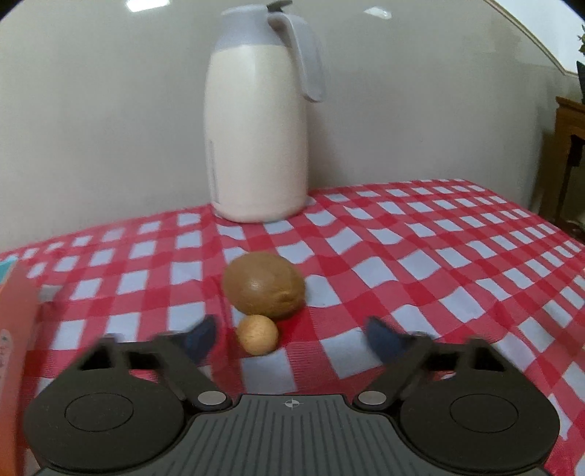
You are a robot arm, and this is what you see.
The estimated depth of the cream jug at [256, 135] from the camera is 26.3 cm.
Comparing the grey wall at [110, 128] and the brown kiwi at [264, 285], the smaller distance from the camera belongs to the brown kiwi.
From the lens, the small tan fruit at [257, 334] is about 15.1 cm away.
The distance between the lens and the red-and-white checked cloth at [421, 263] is 23.7 cm.
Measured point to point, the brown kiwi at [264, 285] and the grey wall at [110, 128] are 35.6 cm apart.
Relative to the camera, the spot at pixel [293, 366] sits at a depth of 15.3 cm.
